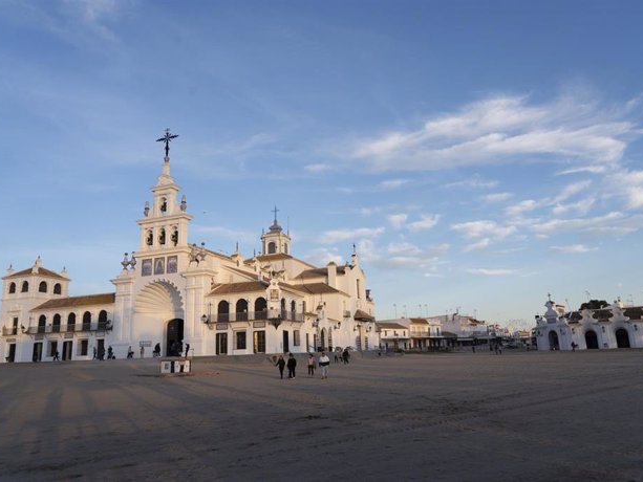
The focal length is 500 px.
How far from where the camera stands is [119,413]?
13364 mm

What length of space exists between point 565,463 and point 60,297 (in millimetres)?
62477

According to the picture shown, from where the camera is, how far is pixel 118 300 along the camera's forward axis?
1947 inches

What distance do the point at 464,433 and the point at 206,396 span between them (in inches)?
393

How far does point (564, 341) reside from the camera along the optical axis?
2449 inches

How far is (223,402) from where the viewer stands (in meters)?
15.1

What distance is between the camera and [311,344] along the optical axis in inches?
1958

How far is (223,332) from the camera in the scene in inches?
1783

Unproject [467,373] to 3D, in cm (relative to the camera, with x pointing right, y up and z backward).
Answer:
(722, -659, -2480)

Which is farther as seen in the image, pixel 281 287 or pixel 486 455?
pixel 281 287

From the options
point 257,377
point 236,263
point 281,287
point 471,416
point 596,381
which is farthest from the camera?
point 236,263

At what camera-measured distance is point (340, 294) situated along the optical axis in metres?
56.7

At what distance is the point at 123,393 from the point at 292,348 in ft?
91.9

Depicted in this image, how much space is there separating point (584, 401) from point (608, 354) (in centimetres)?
3334

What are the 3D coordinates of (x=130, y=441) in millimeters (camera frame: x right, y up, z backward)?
(-3669, -3864, -9510)

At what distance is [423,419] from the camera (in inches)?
442

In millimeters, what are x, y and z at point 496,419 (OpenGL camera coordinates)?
(3866, -3958, -11069)

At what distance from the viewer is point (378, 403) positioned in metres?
13.9

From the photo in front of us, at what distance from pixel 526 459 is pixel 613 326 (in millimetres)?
61144

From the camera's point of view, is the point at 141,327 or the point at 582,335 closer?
the point at 141,327

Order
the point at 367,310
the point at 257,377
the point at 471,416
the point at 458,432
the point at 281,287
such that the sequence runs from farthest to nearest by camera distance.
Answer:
the point at 367,310, the point at 281,287, the point at 257,377, the point at 471,416, the point at 458,432

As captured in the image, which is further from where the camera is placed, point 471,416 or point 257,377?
point 257,377

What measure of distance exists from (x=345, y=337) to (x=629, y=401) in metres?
45.5
